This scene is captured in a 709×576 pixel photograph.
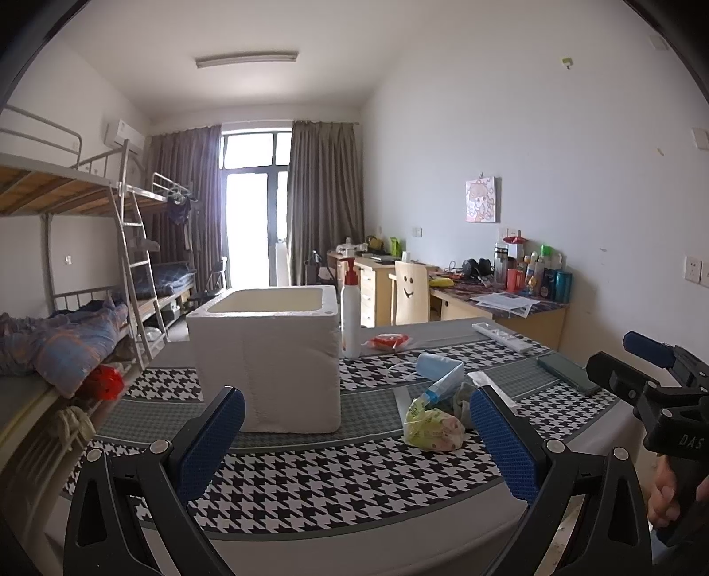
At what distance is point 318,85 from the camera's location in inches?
109.38

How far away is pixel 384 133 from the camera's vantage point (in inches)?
113.29

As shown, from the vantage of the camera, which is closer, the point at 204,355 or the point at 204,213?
the point at 204,355

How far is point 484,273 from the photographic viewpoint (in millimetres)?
1448

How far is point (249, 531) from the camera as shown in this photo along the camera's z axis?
174 millimetres

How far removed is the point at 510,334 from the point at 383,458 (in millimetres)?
555

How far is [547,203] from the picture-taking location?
1.083 m

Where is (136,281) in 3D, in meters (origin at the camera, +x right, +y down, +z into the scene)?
(-2.613, -0.326, 2.444)

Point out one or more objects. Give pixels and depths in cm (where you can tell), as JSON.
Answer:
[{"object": "white foam box", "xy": [265, 359], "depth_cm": 28.9}, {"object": "bunk bed", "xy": [66, 336]}, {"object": "crumpled yellow-green plastic bag", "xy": [432, 425], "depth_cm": 29.9}, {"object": "light blue mask", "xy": [438, 370], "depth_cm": 44.8}]

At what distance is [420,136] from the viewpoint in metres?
2.158

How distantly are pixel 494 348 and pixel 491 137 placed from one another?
4.991 ft

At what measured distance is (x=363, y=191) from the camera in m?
3.858

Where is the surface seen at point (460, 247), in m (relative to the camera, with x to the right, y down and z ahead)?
(0.767, -0.452, 1.883)

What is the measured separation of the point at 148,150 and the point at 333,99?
2.954 meters

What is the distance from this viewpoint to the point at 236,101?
2855mm

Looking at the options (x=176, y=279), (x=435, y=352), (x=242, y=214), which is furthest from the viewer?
(x=242, y=214)

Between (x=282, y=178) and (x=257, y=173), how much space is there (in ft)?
1.281
